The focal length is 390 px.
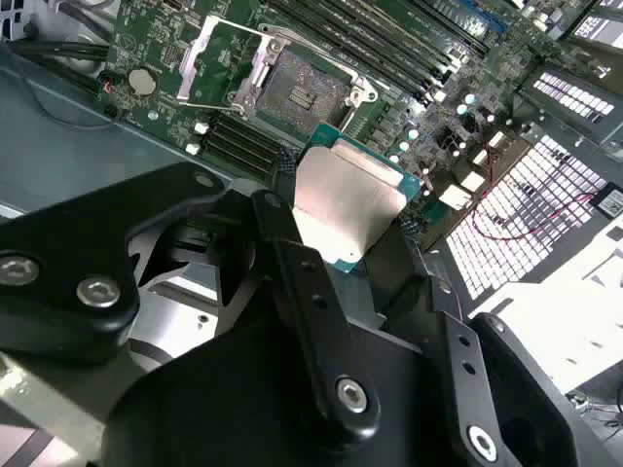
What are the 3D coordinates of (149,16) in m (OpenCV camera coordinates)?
(-0.115, -0.155, 0.274)

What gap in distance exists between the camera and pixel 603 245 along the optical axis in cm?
20.2

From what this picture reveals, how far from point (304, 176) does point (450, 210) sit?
9.33 inches

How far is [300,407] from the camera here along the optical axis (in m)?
0.062

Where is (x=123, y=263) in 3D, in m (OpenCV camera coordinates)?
(-0.034, 0.006, 0.070)

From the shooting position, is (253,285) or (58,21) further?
(58,21)

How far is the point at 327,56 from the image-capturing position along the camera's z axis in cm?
28.5

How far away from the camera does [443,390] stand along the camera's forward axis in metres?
0.077

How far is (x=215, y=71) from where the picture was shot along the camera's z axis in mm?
295

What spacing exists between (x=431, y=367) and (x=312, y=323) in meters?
0.033

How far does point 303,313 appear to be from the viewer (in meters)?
0.072

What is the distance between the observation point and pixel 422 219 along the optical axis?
1.201 ft

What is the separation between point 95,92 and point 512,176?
0.340 m

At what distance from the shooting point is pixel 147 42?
0.932 feet

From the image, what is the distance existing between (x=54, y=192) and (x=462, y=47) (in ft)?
0.948

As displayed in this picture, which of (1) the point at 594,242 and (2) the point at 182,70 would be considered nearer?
(1) the point at 594,242

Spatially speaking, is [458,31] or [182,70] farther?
[458,31]

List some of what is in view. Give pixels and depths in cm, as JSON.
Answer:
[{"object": "cpu", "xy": [346, 204], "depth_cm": 14.7}]
